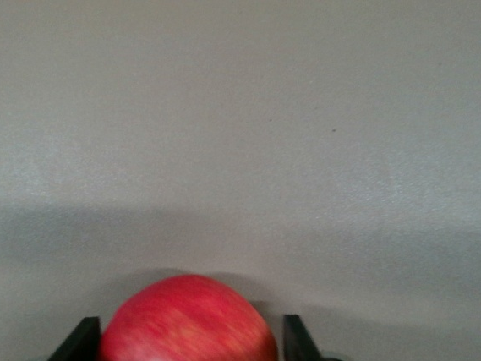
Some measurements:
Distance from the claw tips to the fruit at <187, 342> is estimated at 2 in.
